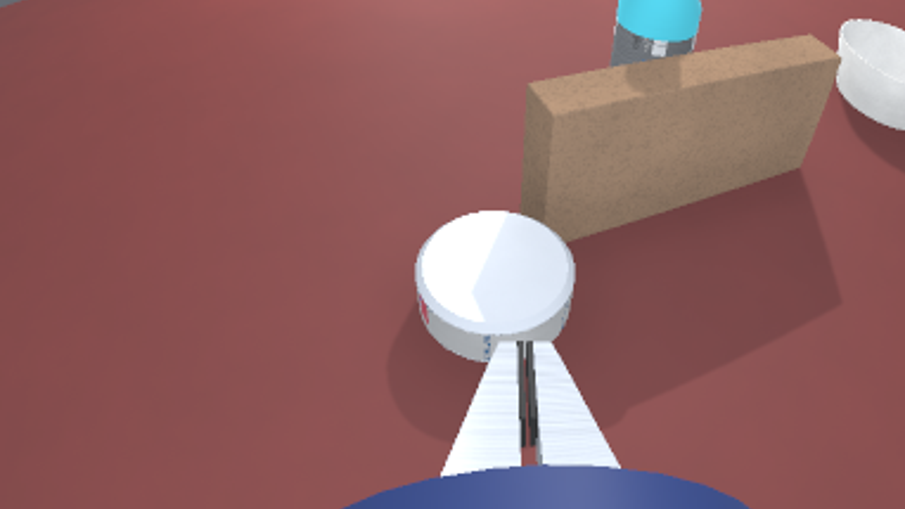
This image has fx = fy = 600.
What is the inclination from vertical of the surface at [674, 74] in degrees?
90 deg.
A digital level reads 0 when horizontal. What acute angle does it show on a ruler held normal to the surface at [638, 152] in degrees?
0 deg.
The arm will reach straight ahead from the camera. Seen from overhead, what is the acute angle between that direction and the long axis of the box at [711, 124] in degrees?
74 deg.
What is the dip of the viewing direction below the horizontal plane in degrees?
49 deg.
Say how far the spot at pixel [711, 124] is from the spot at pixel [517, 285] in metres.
0.16 m.
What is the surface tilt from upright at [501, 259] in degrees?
90 deg.
